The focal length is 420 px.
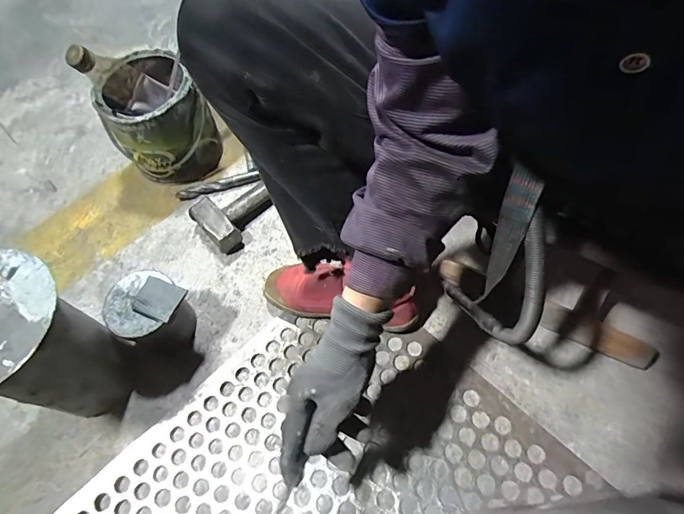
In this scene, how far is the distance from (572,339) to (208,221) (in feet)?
1.76

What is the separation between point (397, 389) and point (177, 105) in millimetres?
512

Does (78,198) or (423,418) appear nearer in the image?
(423,418)

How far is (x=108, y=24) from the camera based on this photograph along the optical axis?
2.898ft

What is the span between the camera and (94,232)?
2.244 feet

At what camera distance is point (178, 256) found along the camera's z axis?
2.167ft

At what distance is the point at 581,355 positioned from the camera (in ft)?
1.80

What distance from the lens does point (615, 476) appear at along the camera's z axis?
1.569 ft

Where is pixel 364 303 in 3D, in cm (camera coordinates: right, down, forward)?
(2.0, 4.1, 36.6)

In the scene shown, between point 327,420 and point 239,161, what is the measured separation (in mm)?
516

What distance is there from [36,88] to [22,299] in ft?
1.98

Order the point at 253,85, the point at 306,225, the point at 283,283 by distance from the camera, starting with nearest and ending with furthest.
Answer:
the point at 253,85
the point at 306,225
the point at 283,283

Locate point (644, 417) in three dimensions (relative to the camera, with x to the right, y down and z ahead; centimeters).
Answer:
(36.6, 19.3, 50.6)

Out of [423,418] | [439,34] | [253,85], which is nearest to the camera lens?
[439,34]

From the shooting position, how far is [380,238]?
0.35 metres

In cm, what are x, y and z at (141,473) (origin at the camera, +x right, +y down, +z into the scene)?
(-24.6, 26.6, 51.5)

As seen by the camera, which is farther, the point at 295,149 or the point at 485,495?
the point at 485,495

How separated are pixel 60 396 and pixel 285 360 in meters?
0.26

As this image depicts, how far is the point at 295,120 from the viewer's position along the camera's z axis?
35.4cm

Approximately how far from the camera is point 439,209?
350 mm

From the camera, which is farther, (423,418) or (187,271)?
(187,271)

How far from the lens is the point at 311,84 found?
0.34m

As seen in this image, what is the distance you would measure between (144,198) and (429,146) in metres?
0.56
